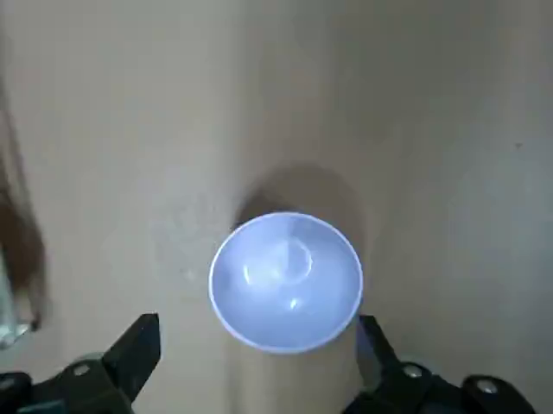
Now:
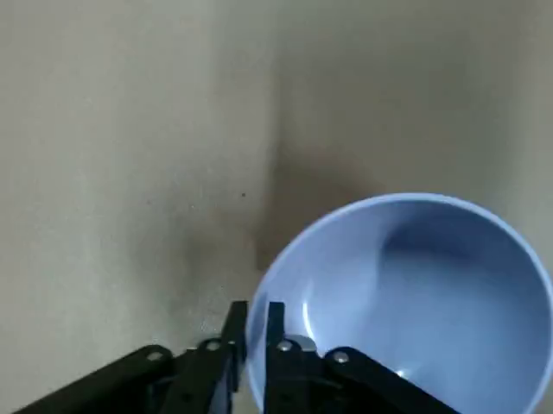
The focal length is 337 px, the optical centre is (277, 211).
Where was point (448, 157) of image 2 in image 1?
[330, 181]
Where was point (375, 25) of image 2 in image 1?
[281, 110]
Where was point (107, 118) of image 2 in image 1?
[136, 170]
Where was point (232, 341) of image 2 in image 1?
on the gripper
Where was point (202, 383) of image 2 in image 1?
on the gripper
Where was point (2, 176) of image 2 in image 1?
[83, 204]
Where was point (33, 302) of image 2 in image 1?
[104, 271]
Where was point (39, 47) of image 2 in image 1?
[97, 135]
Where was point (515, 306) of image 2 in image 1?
[352, 263]
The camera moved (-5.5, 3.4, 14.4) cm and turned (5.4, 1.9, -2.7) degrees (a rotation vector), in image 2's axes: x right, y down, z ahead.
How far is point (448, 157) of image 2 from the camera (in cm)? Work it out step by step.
Match in image 1: (330, 181)
Lens distortion: small
Corrected for the turn = (330, 181) rotated by (-5.4, -1.9, 2.7) degrees = (319, 215)
Disparity in x = 319 - 448 = -129 px
Pixels from centre = 319 - 277 = 42 px
Depth = (focal length · move right - pixels from centre · move ahead) / disparity = (337 · (-5.5) - 42 · 14.4) / (-129) = (-1853.5 - 604.8) / (-129) = -2458.3 / (-129) = 19.1 cm
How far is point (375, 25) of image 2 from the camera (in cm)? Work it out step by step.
Match in image 1: (281, 110)
Lens distortion: small
Corrected for the turn = (281, 110) rotated by (-5.4, -1.9, 2.7) degrees = (274, 144)
Disparity in y = 144 - 25 = 119 px
Pixels from centre = 144 - 211 = -67 px
Depth = (focal length · move down - pixels from centre · move ahead) / disparity = (337 · 3.4 - (-67) · 14.4) / 119 = (1145.8 - (-964.8)) / 119 = 2110.6 / 119 = 17.7 cm
